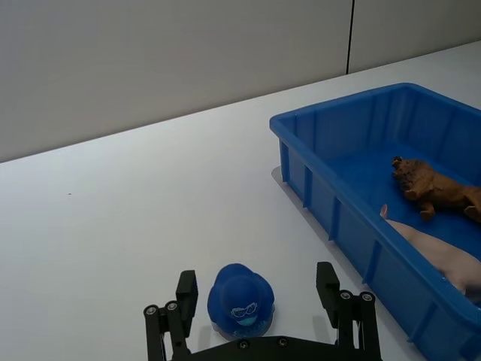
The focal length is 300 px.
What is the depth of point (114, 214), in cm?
31.2
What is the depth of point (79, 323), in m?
0.222
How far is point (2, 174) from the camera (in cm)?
38.9
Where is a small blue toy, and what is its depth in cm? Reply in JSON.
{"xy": [240, 297], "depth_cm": 17.7}
